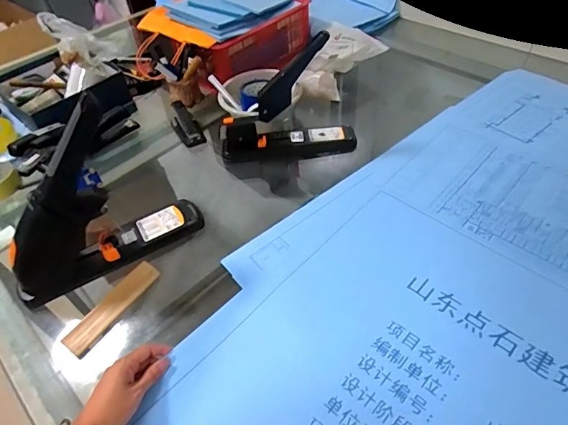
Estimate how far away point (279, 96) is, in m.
0.828
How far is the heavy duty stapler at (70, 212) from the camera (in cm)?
64.3
